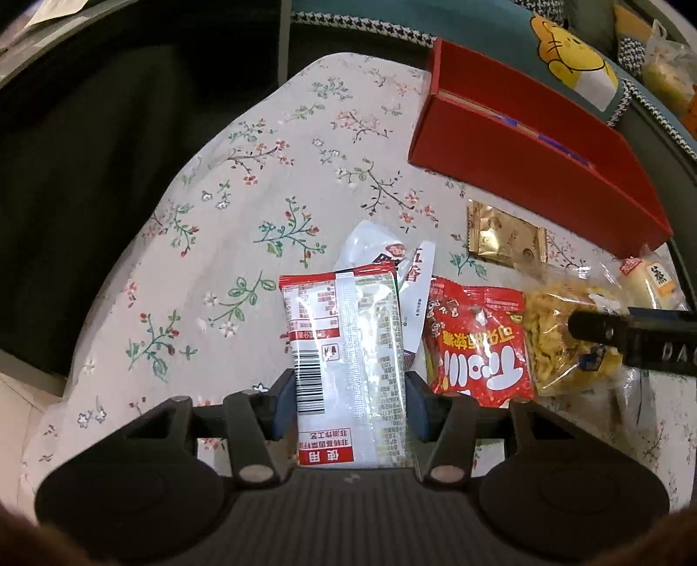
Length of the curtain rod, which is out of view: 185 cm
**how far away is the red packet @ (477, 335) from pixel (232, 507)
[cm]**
15.6 centimetres

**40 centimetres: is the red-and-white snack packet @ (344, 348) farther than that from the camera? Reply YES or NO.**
NO

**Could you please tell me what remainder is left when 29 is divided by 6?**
The remainder is 5.

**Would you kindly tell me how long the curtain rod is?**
185 cm

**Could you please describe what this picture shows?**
A black gripper is at a packet on a flower-patterned cloth, with several other snack packets and an open red box nearby.

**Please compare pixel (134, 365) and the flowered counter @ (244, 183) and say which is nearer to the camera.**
pixel (134, 365)

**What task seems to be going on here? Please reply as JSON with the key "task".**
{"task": "picking up or placing a packaged item with a gripper"}

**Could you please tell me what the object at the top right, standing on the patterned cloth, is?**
An open red box

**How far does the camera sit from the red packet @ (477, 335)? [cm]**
17.3 centimetres

